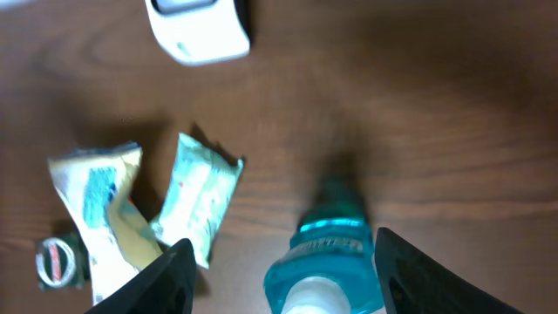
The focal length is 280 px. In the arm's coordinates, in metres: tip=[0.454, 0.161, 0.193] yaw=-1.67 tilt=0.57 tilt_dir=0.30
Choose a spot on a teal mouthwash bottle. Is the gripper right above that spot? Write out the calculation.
Teal mouthwash bottle: pixel (320, 282)
Spot straight below the gripper: (324, 207)
Error right in the image ≈ 0.009 m
Error up in the image ≈ -0.023 m
Image right, in the arm's axes = (cos(yaw), sin(yaw)) = (cos(-1.67), sin(-1.67)) = (-0.099, -0.995)
Image up, in the arm's axes = (-sin(yaw), cos(yaw)) = (0.995, -0.099)
Move = error right × image right + error up × image up = 0.009 × (-0.099, -0.995) + (-0.023) × (0.995, -0.099) = (-0.024, -0.007) m
New position = tip + move = (0.454, 0.161) + (-0.024, -0.007) = (0.430, 0.154) m
Distance to move = √((-0.024)² + (-0.007)²) = 0.025 m
Lined up (within 0.02 m)? 0.025 ≥ 0.02, so no
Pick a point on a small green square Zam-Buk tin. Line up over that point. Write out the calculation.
Small green square Zam-Buk tin: pixel (61, 255)
Spot straight below the gripper: (324, 207)
Error right in the image ≈ -0.310 m
Error up in the image ≈ -0.065 m
Image right, in the arm's axes = (cos(yaw), sin(yaw)) = (cos(-1.67), sin(-1.67)) = (-0.099, -0.995)
Image up, in the arm's axes = (-sin(yaw), cos(yaw)) = (0.995, -0.099)
Move = error right × image right + error up × image up = -0.310 × (-0.099, -0.995) + (-0.065) × (0.995, -0.099) = (-0.034, 0.315) m
New position = tip + move = (0.454, 0.161) + (-0.034, 0.315) = (0.420, 0.476) m
Distance to move = √((-0.034)² + 0.315²) = 0.317 m
Lined up before the move (within 0.02 m)? 0.317 ≥ 0.02, so no
